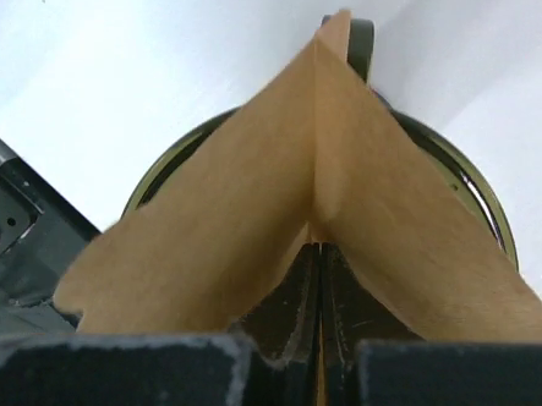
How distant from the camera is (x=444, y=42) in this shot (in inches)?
11.42

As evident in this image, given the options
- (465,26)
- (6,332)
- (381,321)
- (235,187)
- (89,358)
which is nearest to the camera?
(89,358)

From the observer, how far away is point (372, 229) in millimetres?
117

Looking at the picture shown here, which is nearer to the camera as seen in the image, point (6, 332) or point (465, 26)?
point (465, 26)

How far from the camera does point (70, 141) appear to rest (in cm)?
34.5

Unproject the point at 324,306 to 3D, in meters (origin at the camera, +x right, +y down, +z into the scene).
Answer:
(0.011, 0.020, 0.094)

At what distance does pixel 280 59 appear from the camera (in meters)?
0.308

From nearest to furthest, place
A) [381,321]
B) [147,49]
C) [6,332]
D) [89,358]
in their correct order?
[89,358] < [381,321] < [147,49] < [6,332]

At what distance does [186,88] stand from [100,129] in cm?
6.7

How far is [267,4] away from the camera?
0.300 meters

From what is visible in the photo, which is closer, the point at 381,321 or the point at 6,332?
the point at 381,321

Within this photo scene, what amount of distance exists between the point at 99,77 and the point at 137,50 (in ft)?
0.106

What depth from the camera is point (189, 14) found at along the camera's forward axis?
309 mm

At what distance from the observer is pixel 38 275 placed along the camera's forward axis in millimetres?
375

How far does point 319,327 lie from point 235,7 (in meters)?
0.262

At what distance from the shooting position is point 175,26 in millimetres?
312

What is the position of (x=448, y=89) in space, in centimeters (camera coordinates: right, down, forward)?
(11.5, -7.3, 29.8)

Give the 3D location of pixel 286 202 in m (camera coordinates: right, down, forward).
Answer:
(0.004, 0.000, 0.125)

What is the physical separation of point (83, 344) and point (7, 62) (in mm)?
355

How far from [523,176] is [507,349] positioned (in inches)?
12.39

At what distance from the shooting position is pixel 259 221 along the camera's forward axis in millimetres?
122

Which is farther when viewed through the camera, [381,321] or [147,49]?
[147,49]

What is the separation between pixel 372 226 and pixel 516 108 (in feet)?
0.765
